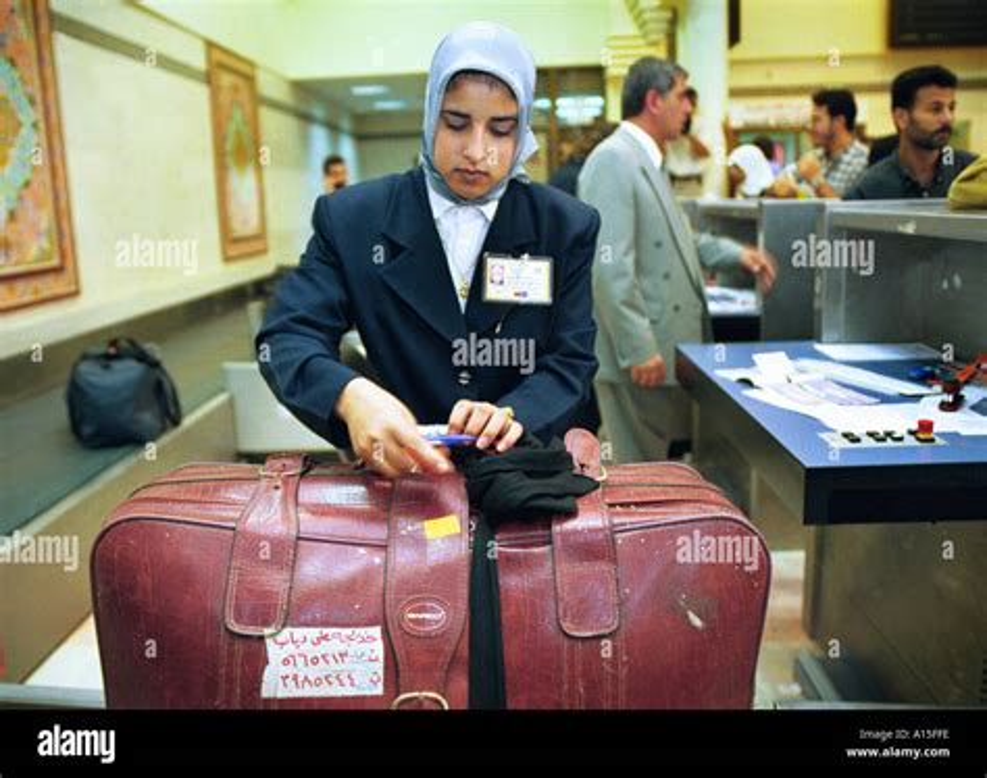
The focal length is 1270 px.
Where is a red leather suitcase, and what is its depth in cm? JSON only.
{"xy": [405, 593], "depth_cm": 144.9}
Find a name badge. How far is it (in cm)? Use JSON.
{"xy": [517, 279], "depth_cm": 174.8}
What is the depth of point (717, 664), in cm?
147.6
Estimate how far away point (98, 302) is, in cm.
383.2
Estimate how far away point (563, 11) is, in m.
4.62
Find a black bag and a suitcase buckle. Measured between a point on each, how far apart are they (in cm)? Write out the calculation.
Black bag: at (121, 396), depth ≈ 338.2 cm
Suitcase buckle: at (419, 697), depth ≈ 144.2 cm
Gap across the image ≈ 96.4 cm
Depth gap = 338.2 − 144.2 = 194.0 cm
Total distance = √(gap across the image² + depth gap²) = √(96.4² + 194.0²) = 216.6 cm
